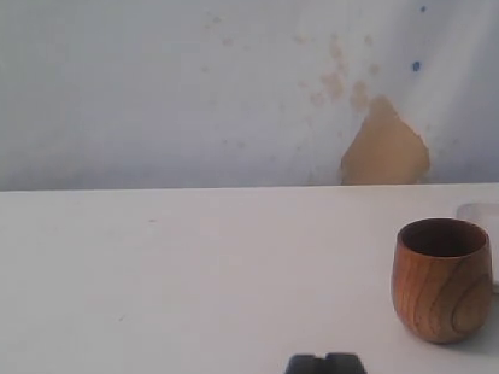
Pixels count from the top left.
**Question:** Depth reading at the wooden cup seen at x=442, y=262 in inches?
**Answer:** 15.6 inches

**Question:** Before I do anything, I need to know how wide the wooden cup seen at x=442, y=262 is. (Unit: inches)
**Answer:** 2.8 inches

